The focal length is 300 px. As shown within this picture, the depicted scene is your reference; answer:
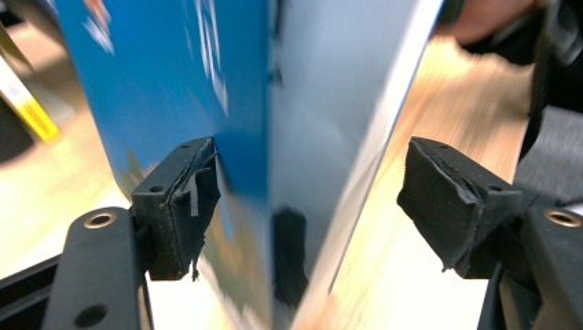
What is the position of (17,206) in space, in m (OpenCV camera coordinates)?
(-0.195, 0.030, 0.210)

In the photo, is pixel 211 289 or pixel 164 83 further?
pixel 211 289

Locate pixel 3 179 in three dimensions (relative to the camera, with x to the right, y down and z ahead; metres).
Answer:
(-0.221, 0.011, 0.227)

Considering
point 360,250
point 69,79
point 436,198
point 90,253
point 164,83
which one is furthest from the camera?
point 69,79

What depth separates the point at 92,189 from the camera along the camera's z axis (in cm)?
22.1

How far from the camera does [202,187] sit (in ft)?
0.29

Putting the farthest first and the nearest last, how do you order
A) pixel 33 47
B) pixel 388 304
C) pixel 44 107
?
pixel 33 47
pixel 44 107
pixel 388 304

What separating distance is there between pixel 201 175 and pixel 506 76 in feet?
1.18

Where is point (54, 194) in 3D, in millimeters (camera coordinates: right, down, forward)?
(-174, 22, 217)

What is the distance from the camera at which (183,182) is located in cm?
7.8

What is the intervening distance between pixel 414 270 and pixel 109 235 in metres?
0.17

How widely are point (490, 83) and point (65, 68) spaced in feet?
1.53

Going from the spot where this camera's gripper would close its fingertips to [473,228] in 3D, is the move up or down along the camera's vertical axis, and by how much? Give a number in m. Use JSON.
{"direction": "down", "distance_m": 0.019}

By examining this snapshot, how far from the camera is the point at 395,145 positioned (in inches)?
9.82

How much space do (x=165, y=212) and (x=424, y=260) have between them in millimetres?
165

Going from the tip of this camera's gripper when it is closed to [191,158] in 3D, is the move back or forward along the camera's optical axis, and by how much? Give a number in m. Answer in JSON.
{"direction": "back", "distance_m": 0.022}

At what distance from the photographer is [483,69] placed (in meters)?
0.33

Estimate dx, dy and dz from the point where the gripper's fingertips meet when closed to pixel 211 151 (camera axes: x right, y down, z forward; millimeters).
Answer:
(-31, 0, -9)

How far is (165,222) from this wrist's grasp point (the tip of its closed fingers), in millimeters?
54

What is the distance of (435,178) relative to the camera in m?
0.08

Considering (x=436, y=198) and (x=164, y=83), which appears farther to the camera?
(x=164, y=83)

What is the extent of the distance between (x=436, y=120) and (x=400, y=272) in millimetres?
156

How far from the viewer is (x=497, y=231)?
0.07 meters

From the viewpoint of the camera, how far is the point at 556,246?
0.181ft

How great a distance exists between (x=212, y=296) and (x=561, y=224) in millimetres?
161

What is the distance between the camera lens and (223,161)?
0.332 feet

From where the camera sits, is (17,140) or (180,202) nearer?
(180,202)
